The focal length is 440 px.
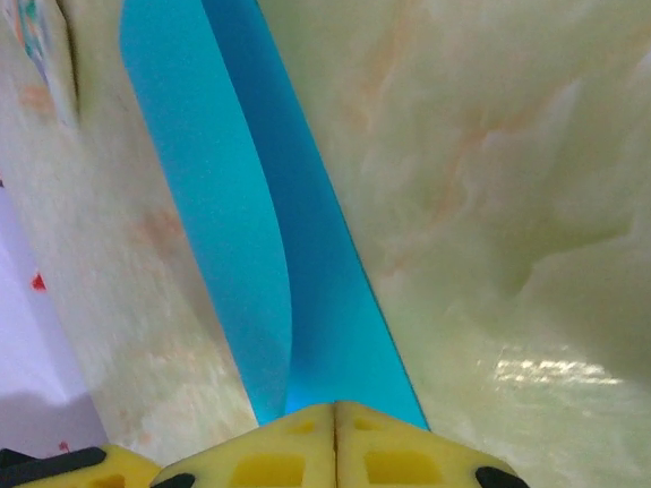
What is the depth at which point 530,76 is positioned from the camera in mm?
83

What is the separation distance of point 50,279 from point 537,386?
60.7cm

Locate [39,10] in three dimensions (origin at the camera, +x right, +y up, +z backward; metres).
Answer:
(-0.144, 0.117, -0.221)

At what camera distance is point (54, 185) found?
15.27 inches

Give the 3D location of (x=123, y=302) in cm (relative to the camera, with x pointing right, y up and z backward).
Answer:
(-15.5, -4.5, -33.7)

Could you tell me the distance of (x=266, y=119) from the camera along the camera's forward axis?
14.3cm

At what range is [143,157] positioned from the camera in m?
0.227

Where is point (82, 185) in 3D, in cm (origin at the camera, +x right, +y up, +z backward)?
(-18.0, 4.4, -32.5)

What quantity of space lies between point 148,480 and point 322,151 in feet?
0.351

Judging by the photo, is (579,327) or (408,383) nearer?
(579,327)

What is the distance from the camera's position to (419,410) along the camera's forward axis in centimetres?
13.1

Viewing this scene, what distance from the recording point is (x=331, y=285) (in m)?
0.146

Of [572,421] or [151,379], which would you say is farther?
[151,379]

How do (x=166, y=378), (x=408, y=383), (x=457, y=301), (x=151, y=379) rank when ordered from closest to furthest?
(x=457, y=301) → (x=408, y=383) → (x=166, y=378) → (x=151, y=379)

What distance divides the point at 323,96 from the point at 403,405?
0.309 ft

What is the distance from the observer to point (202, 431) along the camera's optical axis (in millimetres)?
294

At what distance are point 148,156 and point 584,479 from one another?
8.50 inches

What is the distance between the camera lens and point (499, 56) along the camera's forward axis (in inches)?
3.39

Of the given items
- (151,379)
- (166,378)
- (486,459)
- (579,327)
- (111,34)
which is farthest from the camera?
(151,379)

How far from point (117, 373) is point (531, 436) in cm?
42.9

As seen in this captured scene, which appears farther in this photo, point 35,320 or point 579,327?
point 35,320

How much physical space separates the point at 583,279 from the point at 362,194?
59 millimetres

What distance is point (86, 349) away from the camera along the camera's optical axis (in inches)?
20.53
